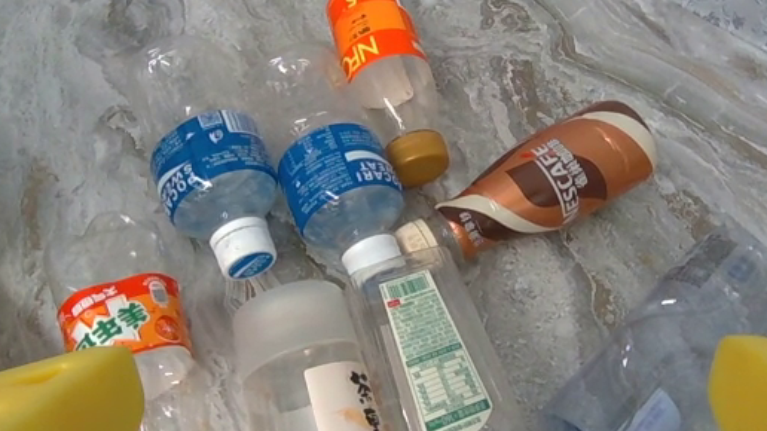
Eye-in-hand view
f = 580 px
(1) Reply with right or left: which side of the brown bottle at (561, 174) is the white cap at (244, 248) on in the image?
Solution: left
(2) Determine whether the white cap at (244, 248) is down or up from the brown bottle in the image.
Solution: down
(3) After the gripper moves 12 cm in its pointing direction, are the fingertips beyond the point level with the brown bottle? True or false?
Solution: false
